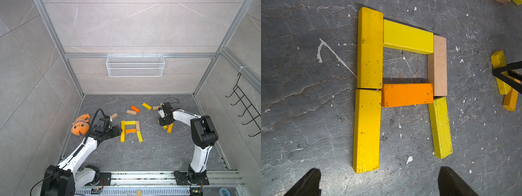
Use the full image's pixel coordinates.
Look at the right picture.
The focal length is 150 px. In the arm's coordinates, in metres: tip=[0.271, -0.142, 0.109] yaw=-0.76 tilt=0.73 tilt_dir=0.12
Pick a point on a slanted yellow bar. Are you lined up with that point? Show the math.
Slanted yellow bar: at (441, 127)
Where the gripper would land if it went straight down: (339, 143)
Error right in the image ≈ 0.154 m
Error up in the image ≈ 0.008 m
Image right, in the arm's axes = (cos(yaw), sin(yaw)) = (cos(-0.76), sin(-0.76)) = (0.725, -0.689)
Image up, in the arm's axes = (-sin(yaw), cos(yaw)) = (0.689, 0.725)
Move = error right × image right + error up × image up = 0.154 × (0.725, -0.689) + 0.008 × (0.689, 0.725) = (0.117, -0.100) m
Target = tip + move = (0.271, -0.142) + (0.117, -0.100) = (0.388, -0.242) m
Length of the move = √(0.117² + (-0.100)²) = 0.154 m
Lined up (within 0.02 m)? 0.154 ≥ 0.02, so no
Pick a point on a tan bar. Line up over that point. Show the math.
Tan bar: at (438, 65)
Where the gripper would land if it went straight down: (339, 143)
Error right in the image ≈ 0.147 m
Error up in the image ≈ 0.098 m
Image right, in the arm's axes = (cos(yaw), sin(yaw)) = (cos(-0.76), sin(-0.76)) = (0.725, -0.689)
Image up, in the arm's axes = (-sin(yaw), cos(yaw)) = (0.689, 0.725)
Move = error right × image right + error up × image up = 0.147 × (0.725, -0.689) + 0.098 × (0.689, 0.725) = (0.174, -0.030) m
Target = tip + move = (0.271, -0.142) + (0.174, -0.030) = (0.445, -0.172) m
Length of the move = √(0.174² + (-0.030)²) = 0.177 m
Lined up before moving (within 0.02 m)? 0.177 ≥ 0.02, so no
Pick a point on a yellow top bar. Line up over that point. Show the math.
Yellow top bar: at (407, 36)
Where the gripper would land if it went straight down: (339, 143)
Error right in the image ≈ 0.085 m
Error up in the image ≈ 0.129 m
Image right, in the arm's axes = (cos(yaw), sin(yaw)) = (cos(-0.76), sin(-0.76)) = (0.725, -0.689)
Image up, in the arm's axes = (-sin(yaw), cos(yaw)) = (0.689, 0.725)
Move = error right × image right + error up × image up = 0.085 × (0.725, -0.689) + 0.129 × (0.689, 0.725) = (0.151, 0.035) m
Target = tip + move = (0.271, -0.142) + (0.151, 0.035) = (0.422, -0.107) m
Length of the move = √(0.151² + 0.035²) = 0.155 m
Lined up before moving (within 0.02 m)? 0.155 ≥ 0.02, so no
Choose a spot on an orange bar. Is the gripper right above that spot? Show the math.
Orange bar: at (407, 94)
Where the gripper would land if it went straight down: (339, 143)
Error right in the image ≈ 0.087 m
Error up in the image ≈ 0.055 m
Image right, in the arm's axes = (cos(yaw), sin(yaw)) = (cos(-0.76), sin(-0.76)) = (0.725, -0.689)
Image up, in the arm's axes = (-sin(yaw), cos(yaw)) = (0.689, 0.725)
Move = error right × image right + error up × image up = 0.087 × (0.725, -0.689) + 0.055 × (0.689, 0.725) = (0.101, -0.020) m
Target = tip + move = (0.271, -0.142) + (0.101, -0.020) = (0.372, -0.162) m
Length of the move = √(0.101² + (-0.020)²) = 0.103 m
Lined up (within 0.02 m)? 0.103 ≥ 0.02, so no
